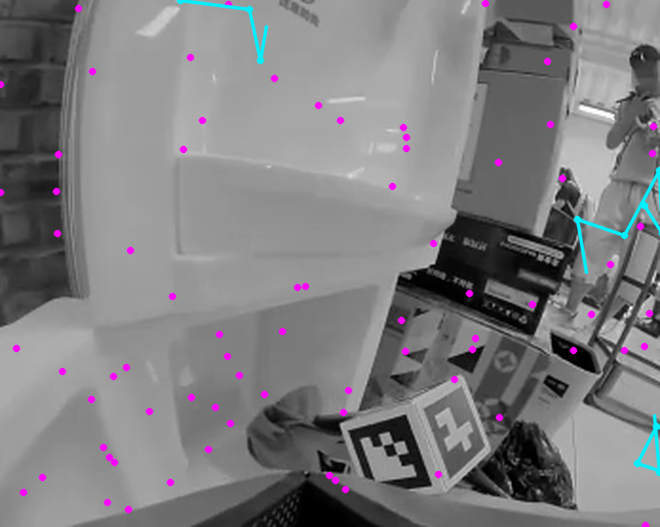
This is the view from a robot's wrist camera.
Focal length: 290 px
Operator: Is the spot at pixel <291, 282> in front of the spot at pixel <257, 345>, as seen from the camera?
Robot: yes
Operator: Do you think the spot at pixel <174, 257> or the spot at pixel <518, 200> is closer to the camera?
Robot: spot at pixel <174, 257>
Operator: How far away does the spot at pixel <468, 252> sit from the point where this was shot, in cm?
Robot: 47.6
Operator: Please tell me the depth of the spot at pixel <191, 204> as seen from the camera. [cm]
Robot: 8.6
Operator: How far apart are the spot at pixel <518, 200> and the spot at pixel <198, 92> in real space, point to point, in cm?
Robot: 41.5
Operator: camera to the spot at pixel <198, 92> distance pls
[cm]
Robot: 10.3
